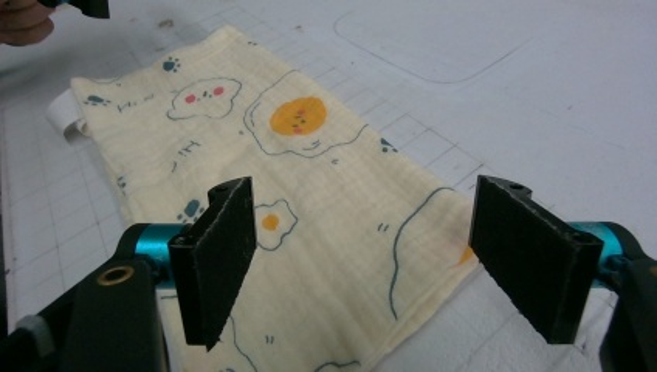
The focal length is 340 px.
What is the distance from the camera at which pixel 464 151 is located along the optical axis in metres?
0.19

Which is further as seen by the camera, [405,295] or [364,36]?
[364,36]

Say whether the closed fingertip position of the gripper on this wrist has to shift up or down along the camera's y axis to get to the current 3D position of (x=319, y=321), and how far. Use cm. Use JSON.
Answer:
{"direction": "down", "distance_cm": 5.1}

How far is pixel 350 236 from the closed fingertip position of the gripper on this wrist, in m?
0.06

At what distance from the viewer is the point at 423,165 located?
0.19 metres

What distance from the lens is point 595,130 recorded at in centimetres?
18.4

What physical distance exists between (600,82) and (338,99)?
0.533 feet

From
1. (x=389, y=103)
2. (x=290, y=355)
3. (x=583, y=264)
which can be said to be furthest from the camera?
(x=389, y=103)

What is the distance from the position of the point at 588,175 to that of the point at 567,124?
37 millimetres

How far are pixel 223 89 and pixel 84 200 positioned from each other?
119mm

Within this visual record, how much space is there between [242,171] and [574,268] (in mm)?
171

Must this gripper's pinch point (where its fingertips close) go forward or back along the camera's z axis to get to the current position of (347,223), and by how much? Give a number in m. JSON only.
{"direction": "forward", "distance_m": 0.057}

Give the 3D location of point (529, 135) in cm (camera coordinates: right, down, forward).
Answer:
(11.4, -2.8, 18.9)

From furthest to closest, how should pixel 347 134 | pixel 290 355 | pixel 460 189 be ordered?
pixel 347 134, pixel 460 189, pixel 290 355

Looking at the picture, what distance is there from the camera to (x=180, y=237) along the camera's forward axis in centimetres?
7.0

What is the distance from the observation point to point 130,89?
0.27 m

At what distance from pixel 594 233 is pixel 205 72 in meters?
0.27

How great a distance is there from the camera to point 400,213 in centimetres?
16.5

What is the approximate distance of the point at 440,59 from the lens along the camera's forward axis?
0.807 ft

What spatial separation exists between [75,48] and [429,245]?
0.41 m

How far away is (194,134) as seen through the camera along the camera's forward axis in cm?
23.1

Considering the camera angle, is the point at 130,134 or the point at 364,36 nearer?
the point at 130,134

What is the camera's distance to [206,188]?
0.20 metres

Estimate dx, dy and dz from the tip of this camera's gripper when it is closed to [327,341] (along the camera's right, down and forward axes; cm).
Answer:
(-0.9, 5.7, 2.5)

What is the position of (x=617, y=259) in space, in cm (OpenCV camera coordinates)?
(5.7, 1.5, 6.6)

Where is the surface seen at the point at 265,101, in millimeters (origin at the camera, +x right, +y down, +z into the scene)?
(-43, -58, 231)

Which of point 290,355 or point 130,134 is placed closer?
point 290,355
